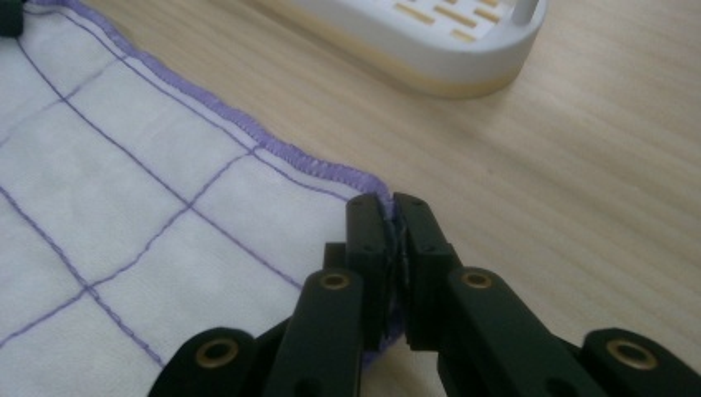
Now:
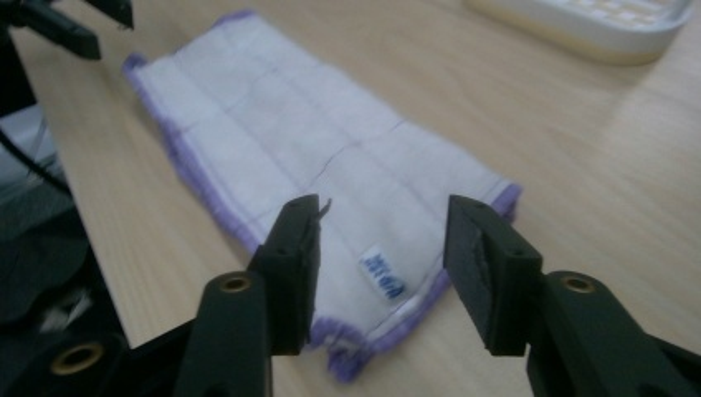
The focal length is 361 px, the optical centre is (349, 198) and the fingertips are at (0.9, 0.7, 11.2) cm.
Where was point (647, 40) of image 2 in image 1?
[484, 63]
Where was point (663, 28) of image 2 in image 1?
[507, 43]
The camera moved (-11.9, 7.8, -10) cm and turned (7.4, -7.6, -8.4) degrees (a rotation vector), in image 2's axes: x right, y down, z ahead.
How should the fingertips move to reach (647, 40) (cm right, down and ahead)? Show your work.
Match in image 1: (484, 63)
Lens distortion: small
With the camera's turn undone = (484, 63) rotated by (-7.4, 7.6, 8.4) degrees = (551, 132)
Parallax in x = 551 − 647 = -96 px
Pixels from centre = 551 − 349 = 202 px
Depth = (focal length × move right − pixels from centre × move ahead) / parallax = (361 × (-11.9) − 202 × (-10)) / (-96) = (-4295.9 − (-2020)) / (-96) = -2275.9 / (-96) = 23.7 cm
Right of the camera ≈ 19.7 cm
Down from the camera ≈ -10.5 cm
From the fingertips = (right, down, depth) − fingertips = (19.7, -10.5, 23.7) − (0.9, 0.7, 11.2) = (18.8, -11.2, 12.5) cm
Is that point where the fingertips would close? no
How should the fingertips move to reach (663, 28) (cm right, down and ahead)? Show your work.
Match in image 1: (507, 43)
Lens distortion: small
With the camera's turn undone = (507, 43) rotated by (-7.4, 7.6, 8.4) degrees = (578, 115)
Parallax in y = 115 − 28 = 87 px
Pixels from centre = 115 − 198 = -83 px
Depth = (focal length × move down − pixels from centre × move ahead) / parallax = (361 × 7.8 − (-83) × (-10)) / 87 = (2815.8 − 830) / 87 = 1985.8 / 87 = 22.8 cm
Right of the camera ≈ 20.0 cm
Down from the camera ≈ -10.8 cm
From the fingertips = (right, down, depth) − fingertips = (20.0, -10.8, 22.8) − (0.9, 0.7, 11.2) = (19.1, -11.5, 11.6) cm
Is that point where the fingertips would close? no
